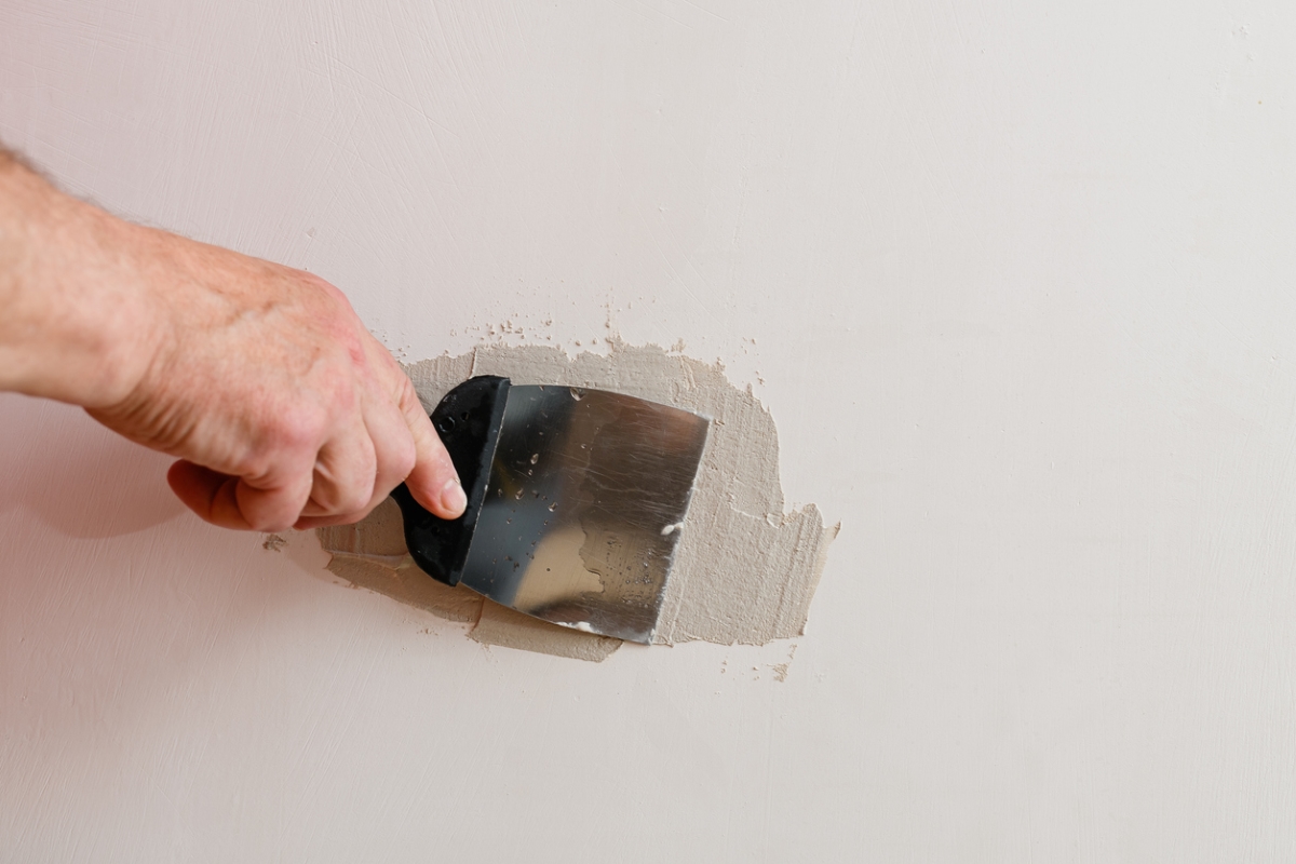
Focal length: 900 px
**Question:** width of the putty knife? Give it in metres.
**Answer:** About 0.099m.

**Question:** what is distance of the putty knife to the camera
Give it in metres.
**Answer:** About 0.384m.

